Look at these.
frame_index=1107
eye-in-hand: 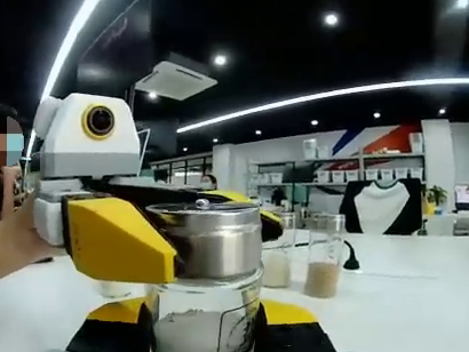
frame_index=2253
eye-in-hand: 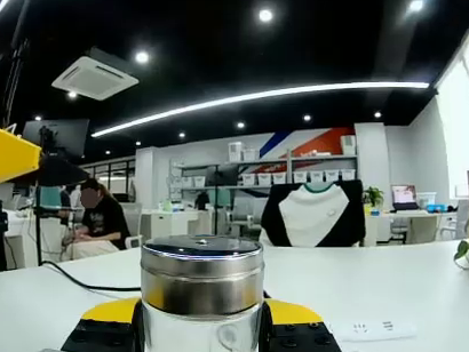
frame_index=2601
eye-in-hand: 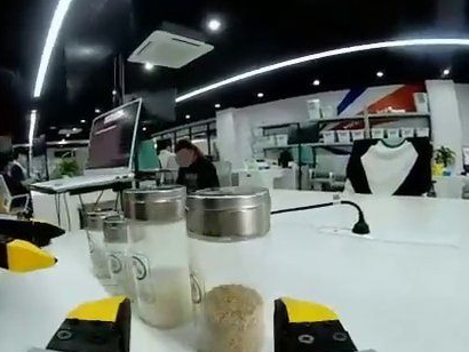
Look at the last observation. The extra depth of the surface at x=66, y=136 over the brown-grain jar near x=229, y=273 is 15.5 ft.
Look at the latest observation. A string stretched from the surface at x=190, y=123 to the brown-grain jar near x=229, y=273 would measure 19.5 ft.
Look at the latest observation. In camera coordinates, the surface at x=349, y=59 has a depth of 13.3 ft.
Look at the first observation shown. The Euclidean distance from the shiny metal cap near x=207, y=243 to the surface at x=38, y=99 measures 17.0 ft.
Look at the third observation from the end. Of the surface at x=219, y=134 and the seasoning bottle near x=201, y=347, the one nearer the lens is the seasoning bottle near x=201, y=347.
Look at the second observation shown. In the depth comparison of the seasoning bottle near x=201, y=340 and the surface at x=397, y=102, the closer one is the seasoning bottle near x=201, y=340.
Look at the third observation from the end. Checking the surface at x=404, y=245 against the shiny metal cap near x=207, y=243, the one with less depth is the shiny metal cap near x=207, y=243.
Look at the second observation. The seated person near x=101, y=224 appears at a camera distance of 6.3 ft.
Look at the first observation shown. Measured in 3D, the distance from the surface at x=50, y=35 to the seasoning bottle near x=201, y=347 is 11.4 ft.
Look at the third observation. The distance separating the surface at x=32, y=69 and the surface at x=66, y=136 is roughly 8.3 ft.
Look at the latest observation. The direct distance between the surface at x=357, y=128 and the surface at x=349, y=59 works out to 4.8 ft.
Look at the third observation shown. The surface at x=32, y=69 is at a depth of 8.6 ft.
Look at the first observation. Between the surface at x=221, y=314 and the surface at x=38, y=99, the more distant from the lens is the surface at x=38, y=99.
